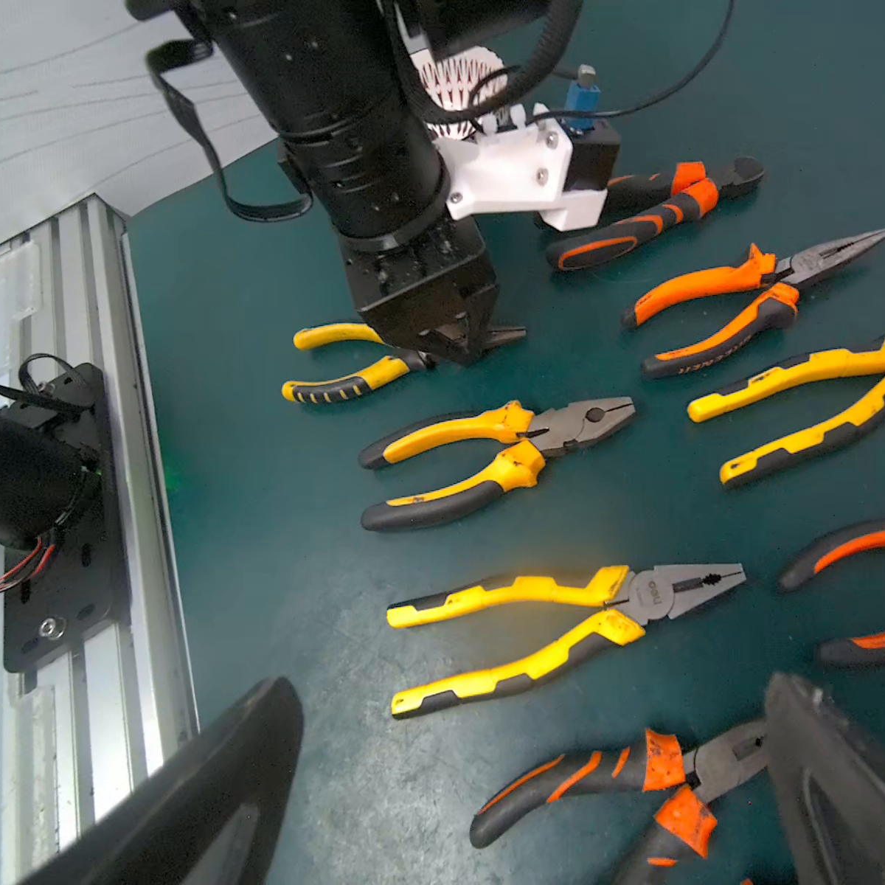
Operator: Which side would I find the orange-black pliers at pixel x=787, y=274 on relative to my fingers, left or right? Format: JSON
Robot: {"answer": "right"}
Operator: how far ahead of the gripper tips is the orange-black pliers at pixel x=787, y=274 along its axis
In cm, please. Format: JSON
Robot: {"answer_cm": 25.0}
